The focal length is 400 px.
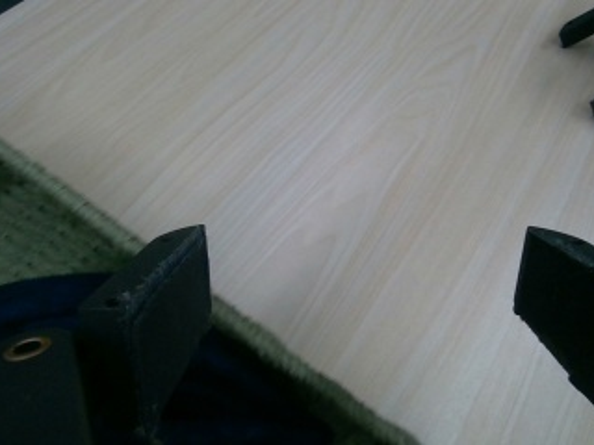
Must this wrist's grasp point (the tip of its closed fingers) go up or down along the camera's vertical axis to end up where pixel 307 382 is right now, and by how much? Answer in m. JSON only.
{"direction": "down", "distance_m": 0.046}

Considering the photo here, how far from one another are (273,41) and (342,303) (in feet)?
0.805

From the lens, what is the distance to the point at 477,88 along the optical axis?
344mm

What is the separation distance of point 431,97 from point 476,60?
0.068m

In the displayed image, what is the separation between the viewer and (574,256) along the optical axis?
0.075 metres

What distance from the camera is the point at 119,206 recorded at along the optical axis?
297 millimetres

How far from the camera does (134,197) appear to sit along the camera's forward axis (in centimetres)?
30.0

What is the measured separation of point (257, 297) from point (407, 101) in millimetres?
206

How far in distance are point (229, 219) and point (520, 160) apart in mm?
234

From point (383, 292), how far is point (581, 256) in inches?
7.75

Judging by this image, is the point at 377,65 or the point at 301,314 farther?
the point at 377,65

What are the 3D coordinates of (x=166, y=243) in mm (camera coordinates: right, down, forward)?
(-27, 4, 87)

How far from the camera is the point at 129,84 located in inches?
13.60

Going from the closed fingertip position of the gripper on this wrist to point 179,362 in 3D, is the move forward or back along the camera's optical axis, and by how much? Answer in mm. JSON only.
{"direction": "back", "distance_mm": 32}

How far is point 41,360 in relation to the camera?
0.062 m

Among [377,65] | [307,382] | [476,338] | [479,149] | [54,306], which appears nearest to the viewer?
[307,382]

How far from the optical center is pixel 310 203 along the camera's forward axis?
0.295 meters

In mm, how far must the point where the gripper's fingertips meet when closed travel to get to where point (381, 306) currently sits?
162

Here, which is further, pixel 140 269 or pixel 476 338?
pixel 476 338

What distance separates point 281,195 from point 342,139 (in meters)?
0.069

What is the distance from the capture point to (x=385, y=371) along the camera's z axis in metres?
0.246

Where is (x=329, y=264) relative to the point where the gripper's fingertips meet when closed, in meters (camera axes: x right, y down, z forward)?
(0.004, 0.021, 0.163)

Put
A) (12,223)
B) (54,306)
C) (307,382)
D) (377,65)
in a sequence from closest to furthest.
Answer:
(307,382)
(54,306)
(12,223)
(377,65)

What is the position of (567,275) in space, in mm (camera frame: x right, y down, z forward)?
(54, 11, 77)

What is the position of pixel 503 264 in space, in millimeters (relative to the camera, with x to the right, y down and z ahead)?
(146, 30, 273)

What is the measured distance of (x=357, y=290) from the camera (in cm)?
26.7

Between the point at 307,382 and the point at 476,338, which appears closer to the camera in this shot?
the point at 307,382
